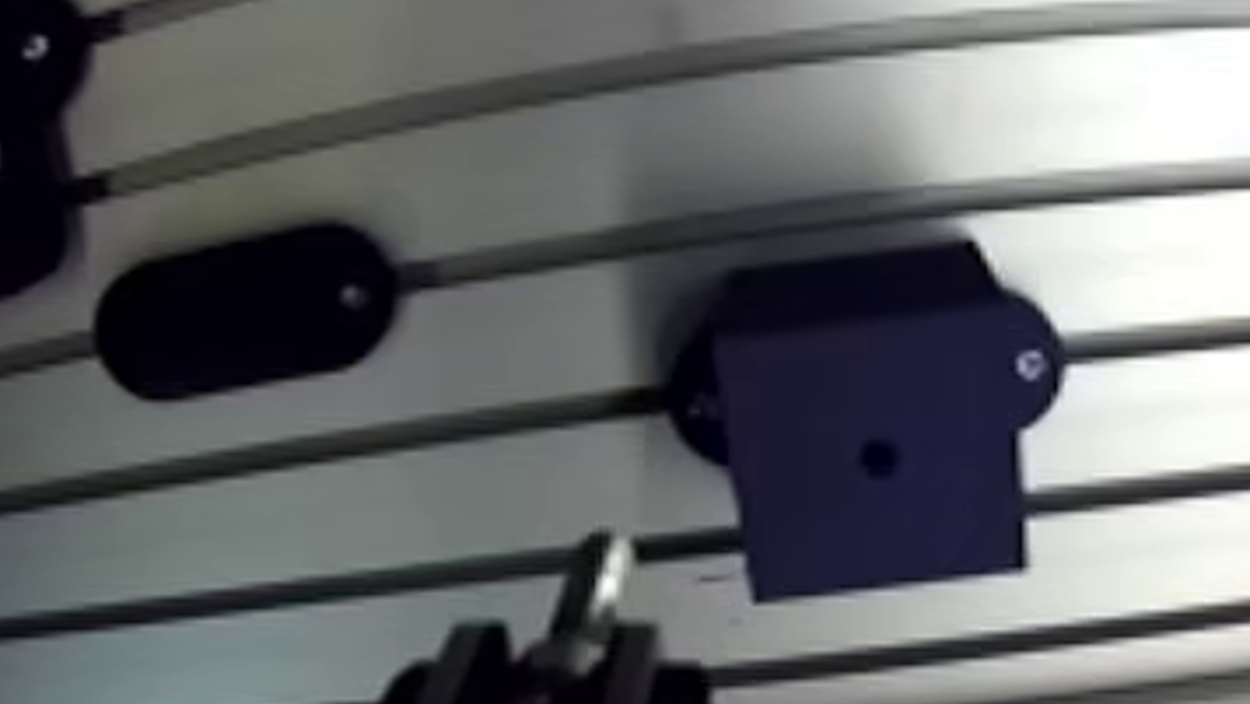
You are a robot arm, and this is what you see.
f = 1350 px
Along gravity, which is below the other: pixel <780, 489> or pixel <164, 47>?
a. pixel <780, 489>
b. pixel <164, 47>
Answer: b.
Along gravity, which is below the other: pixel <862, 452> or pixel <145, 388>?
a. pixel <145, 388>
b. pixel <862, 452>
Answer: a.
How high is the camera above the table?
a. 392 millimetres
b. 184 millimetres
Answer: a.
